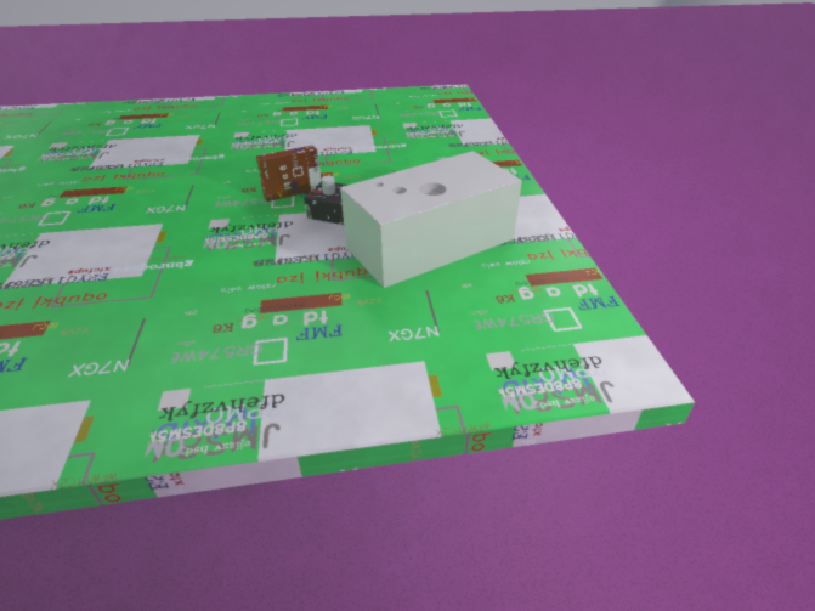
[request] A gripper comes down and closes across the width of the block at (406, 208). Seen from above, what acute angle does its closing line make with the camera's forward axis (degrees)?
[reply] about 31°
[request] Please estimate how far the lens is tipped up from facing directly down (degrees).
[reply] about 50°
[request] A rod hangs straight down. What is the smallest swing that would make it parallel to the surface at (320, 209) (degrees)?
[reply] about 0°
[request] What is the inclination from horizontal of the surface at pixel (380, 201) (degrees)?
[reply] about 0°
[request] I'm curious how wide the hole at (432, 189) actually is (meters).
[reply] about 0.028 m
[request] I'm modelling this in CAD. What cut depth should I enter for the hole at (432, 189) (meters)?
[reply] about 0.011 m
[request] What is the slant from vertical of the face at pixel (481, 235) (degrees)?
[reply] about 0°
